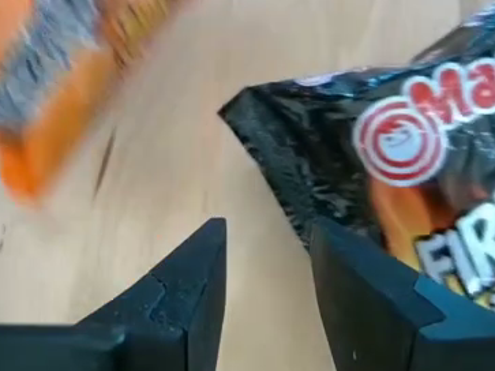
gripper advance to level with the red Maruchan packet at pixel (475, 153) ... 1.3 centimeters
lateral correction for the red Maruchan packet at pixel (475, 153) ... Right
